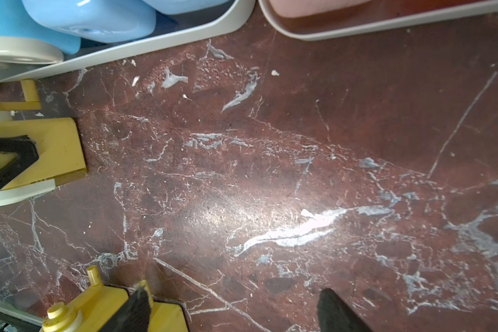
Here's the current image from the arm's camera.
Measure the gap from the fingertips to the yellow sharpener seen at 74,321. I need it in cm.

22.1 cm

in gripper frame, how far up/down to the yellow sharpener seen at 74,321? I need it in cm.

down: 13.6 cm

